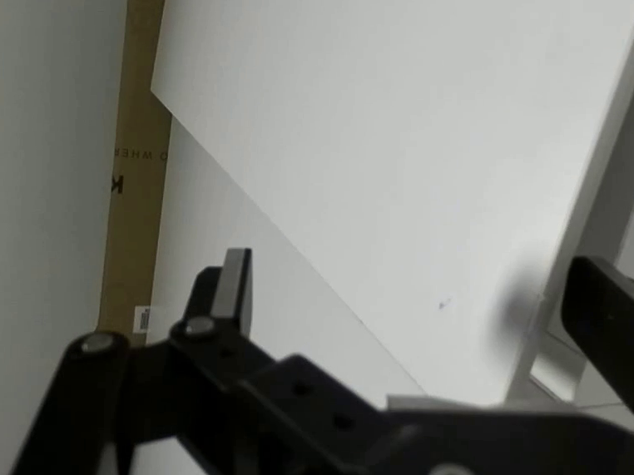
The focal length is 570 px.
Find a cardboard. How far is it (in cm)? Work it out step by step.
Pixel: (141, 149)
Edge pixels: (118, 121), (170, 125)
Size in pixels = sqrt((170 - 118)^2 + (125 - 121)^2) = 52 px
Actual size ≈ 8.0 cm
Depth = focal length * actual size / size in pixels = 570 * 8.0 / 52 = 87.7 cm
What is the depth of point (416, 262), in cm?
20.7
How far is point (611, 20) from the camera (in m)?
0.147
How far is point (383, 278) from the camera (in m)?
0.224
